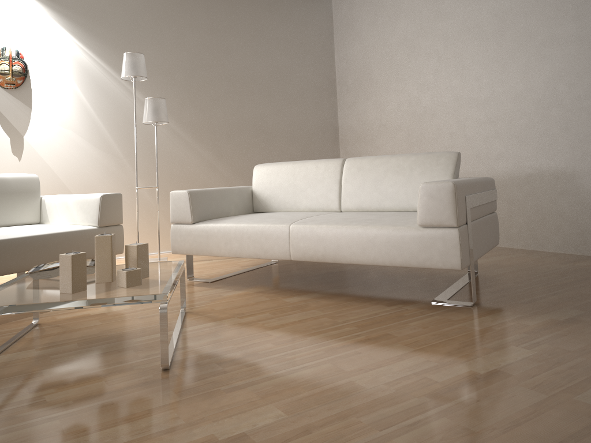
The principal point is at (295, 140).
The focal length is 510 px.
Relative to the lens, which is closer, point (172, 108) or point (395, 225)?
point (395, 225)

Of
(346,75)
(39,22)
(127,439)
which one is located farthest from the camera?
(346,75)

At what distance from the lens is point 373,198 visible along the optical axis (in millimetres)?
3078

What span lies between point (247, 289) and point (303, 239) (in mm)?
531

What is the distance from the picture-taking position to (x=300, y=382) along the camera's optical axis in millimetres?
1548

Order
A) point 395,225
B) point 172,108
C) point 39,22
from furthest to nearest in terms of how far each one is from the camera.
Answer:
point 172,108 → point 39,22 → point 395,225

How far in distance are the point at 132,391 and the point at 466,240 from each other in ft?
4.94

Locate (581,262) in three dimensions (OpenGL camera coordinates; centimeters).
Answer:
(184, -78, -325)

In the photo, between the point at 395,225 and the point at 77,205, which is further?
the point at 77,205

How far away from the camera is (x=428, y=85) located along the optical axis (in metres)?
4.66

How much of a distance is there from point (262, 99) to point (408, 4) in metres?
1.72

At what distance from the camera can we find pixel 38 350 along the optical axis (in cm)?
197

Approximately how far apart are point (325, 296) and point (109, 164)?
2.55 metres

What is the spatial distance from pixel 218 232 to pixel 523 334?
1.67m

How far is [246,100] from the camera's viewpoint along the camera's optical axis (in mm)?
5158

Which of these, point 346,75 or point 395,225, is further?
point 346,75

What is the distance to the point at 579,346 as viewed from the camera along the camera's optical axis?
174 centimetres

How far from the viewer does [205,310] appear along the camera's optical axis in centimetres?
247

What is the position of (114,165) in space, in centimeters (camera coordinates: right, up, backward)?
(-157, -21, -439)

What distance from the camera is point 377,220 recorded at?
2.54 meters

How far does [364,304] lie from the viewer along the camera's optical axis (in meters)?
2.44

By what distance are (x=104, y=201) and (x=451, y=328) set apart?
7.15 ft

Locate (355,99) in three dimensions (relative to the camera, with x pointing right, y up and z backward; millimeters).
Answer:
(660, 451, -5529)
